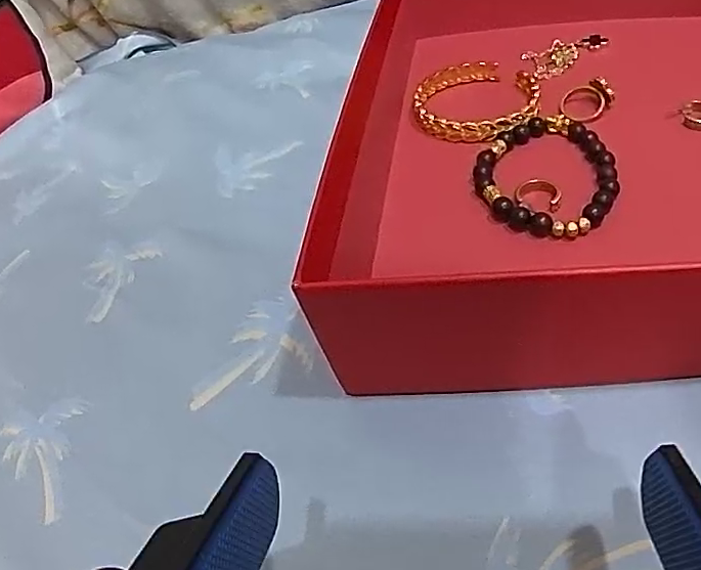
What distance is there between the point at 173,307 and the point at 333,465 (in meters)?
0.105

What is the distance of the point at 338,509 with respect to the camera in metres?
0.159

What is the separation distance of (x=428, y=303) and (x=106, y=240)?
0.663 feet

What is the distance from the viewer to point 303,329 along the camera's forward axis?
0.705 feet

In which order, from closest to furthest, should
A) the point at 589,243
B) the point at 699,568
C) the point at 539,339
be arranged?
the point at 699,568 < the point at 539,339 < the point at 589,243

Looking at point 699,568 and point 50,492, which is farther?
point 50,492

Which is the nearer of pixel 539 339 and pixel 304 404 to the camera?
pixel 539 339

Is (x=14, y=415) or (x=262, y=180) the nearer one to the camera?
(x=14, y=415)

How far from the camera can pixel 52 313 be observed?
26.0cm

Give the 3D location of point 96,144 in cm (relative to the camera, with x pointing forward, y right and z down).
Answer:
(37.6, -16.6, -8.9)

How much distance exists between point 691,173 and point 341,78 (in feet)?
0.688

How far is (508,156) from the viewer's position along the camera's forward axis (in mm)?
248

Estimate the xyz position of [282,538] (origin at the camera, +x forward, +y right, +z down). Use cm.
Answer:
(15.6, -1.9, 6.6)

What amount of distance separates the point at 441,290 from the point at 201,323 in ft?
0.377

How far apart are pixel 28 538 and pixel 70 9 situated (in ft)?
1.690

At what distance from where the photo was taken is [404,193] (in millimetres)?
247

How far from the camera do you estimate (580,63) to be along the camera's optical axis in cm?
28.6

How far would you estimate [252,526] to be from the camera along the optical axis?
0.102 meters

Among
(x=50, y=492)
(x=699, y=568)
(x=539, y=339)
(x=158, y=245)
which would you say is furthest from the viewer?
(x=158, y=245)

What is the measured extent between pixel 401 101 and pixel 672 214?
0.462 ft

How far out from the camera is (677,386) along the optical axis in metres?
0.159

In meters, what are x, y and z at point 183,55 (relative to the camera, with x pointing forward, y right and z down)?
(0.424, -0.125, -0.163)

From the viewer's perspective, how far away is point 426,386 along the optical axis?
0.176m
